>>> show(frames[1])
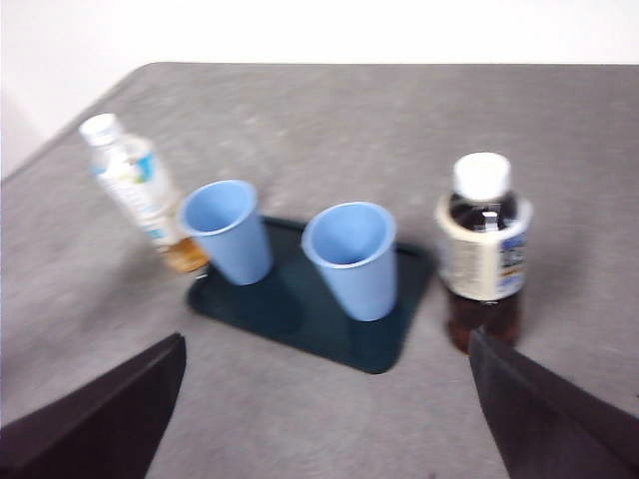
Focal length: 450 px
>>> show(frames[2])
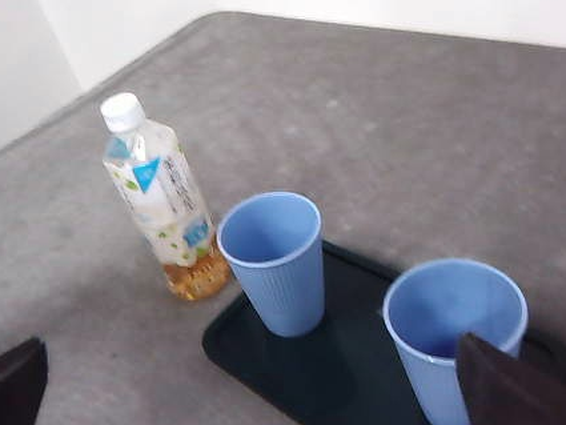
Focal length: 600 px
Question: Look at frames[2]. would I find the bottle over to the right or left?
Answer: left

